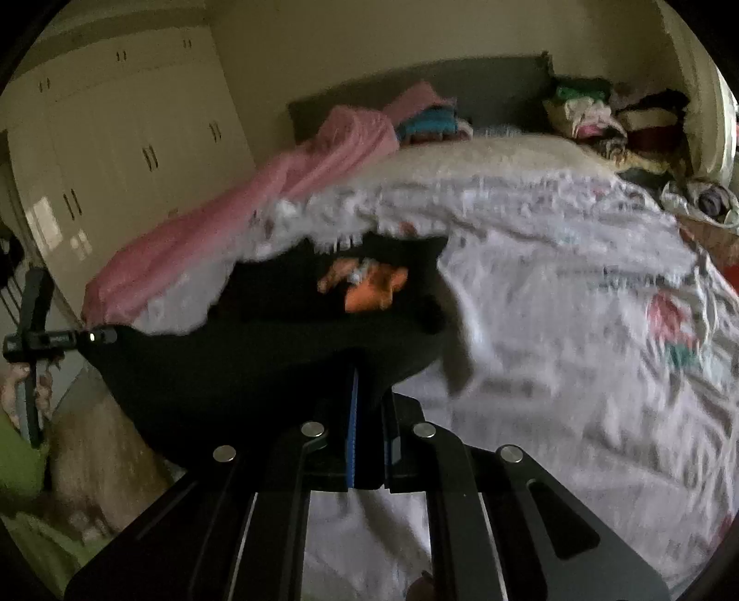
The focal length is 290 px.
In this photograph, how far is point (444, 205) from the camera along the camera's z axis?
57.3 cm

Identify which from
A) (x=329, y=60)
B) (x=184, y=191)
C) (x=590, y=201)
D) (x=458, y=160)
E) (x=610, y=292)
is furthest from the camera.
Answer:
(x=184, y=191)

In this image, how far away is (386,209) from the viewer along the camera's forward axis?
63.6cm

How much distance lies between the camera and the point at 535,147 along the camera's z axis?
3.334ft

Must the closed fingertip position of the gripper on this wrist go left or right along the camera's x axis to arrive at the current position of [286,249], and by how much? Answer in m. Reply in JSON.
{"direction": "left", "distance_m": 0.163}

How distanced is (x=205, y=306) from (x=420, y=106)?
1.689m

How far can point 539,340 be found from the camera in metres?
0.235

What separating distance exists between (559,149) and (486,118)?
33.47 inches

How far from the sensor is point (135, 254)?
2.282 ft

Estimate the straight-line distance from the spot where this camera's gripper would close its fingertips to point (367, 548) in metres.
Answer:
0.129

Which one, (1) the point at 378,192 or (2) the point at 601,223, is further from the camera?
(1) the point at 378,192

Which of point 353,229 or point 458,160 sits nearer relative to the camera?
point 353,229

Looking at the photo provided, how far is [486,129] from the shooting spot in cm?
155.8

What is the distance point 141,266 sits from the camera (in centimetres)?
69.0

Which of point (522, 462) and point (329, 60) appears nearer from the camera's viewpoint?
point (522, 462)

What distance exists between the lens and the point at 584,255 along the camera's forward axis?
31.7cm

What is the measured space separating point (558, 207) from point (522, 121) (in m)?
1.595

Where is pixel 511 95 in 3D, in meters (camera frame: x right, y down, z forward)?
(0.986, -1.426, 1.360)

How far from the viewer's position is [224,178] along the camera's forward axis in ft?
7.778

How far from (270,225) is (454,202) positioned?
20.56 inches

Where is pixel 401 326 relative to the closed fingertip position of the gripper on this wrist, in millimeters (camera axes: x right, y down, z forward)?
(34, -13, 164)

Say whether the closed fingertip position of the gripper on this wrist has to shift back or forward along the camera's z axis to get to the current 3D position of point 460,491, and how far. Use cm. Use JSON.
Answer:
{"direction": "back", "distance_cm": 7.4}

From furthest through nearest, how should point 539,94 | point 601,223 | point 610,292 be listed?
1. point 539,94
2. point 601,223
3. point 610,292

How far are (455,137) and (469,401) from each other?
1721 millimetres

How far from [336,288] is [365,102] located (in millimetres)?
2064

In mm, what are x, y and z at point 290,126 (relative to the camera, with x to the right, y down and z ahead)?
(-732, -1682, 2257)

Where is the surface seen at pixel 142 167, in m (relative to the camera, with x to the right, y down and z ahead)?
(-1.817, -1.101, 1.545)
